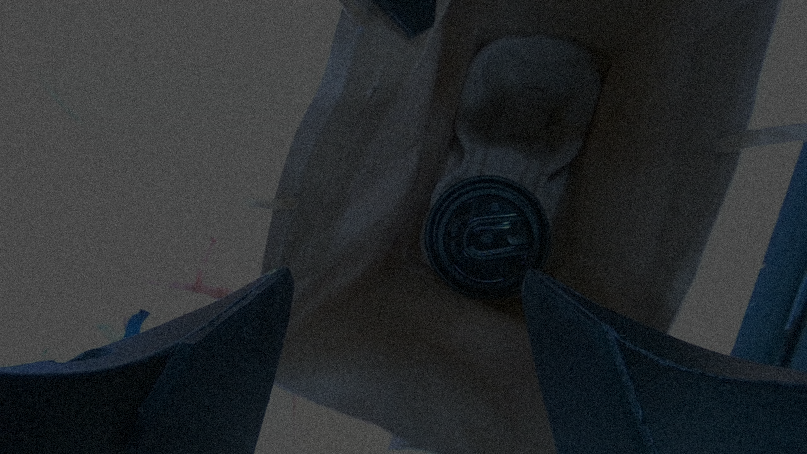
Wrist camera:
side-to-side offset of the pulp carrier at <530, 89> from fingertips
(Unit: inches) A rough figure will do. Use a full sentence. To be in line with the pulp carrier at <530, 89>, the fingertips should slide 4 inches to the right.
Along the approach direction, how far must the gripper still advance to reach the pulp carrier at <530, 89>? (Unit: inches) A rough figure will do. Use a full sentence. The forward offset of the pulp carrier at <530, 89> from the gripper's fingertips along the gripper's pointing direction is 8 inches.
